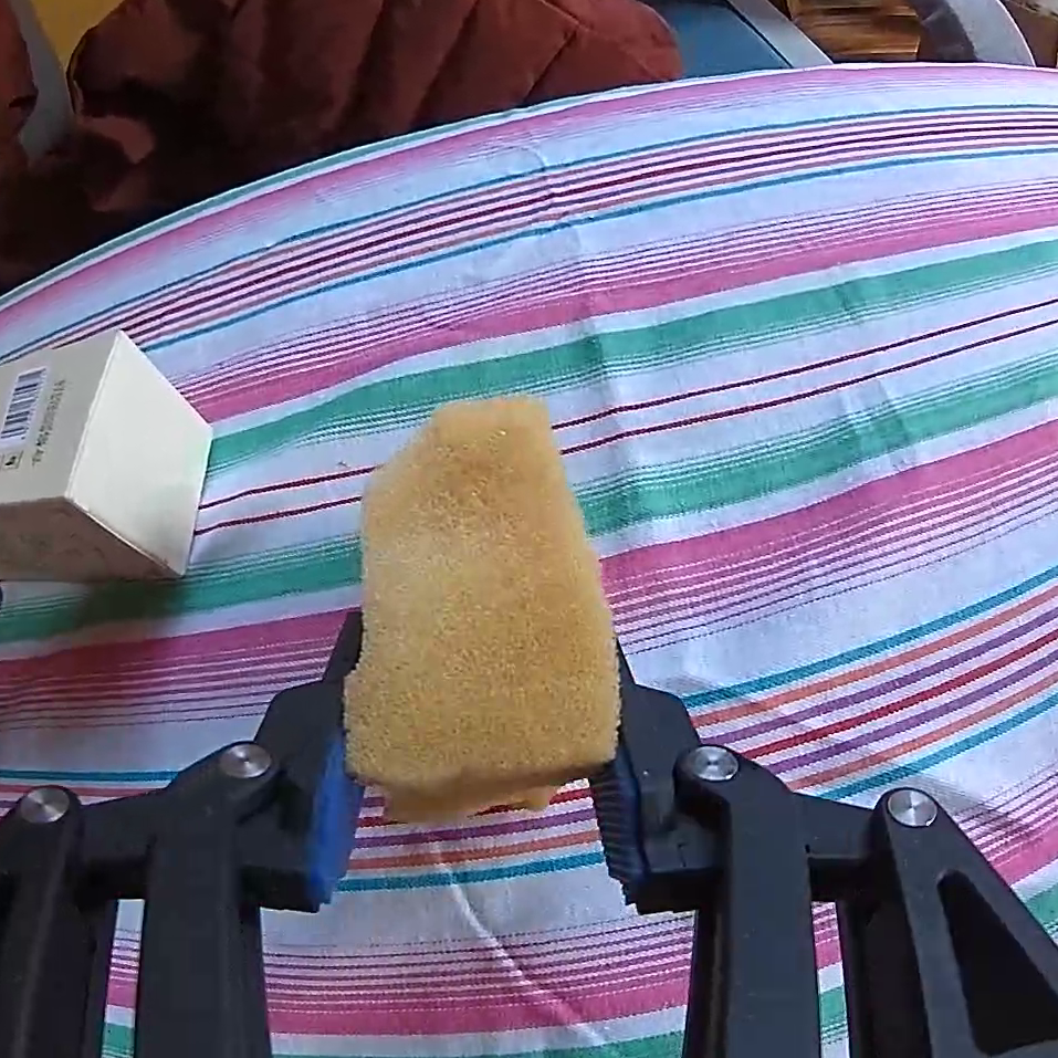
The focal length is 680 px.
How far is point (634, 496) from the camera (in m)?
0.167
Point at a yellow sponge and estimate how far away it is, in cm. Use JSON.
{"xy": [481, 692], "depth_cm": 9.0}
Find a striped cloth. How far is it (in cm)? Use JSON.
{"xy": [954, 397], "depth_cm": 15.8}
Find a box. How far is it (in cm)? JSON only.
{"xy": [64, 462], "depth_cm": 14.3}
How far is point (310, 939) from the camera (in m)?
0.130
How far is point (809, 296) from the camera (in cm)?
18.3
